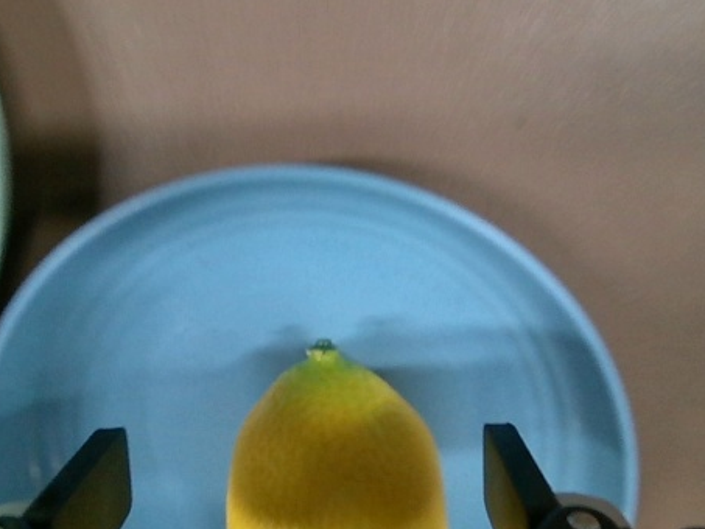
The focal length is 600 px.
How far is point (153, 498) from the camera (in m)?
0.21
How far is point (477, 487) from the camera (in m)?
0.20
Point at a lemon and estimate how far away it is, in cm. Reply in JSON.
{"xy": [335, 492], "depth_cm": 14.1}
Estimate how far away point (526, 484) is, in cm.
11.9
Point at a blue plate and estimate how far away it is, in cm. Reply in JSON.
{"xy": [162, 319], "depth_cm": 19.0}
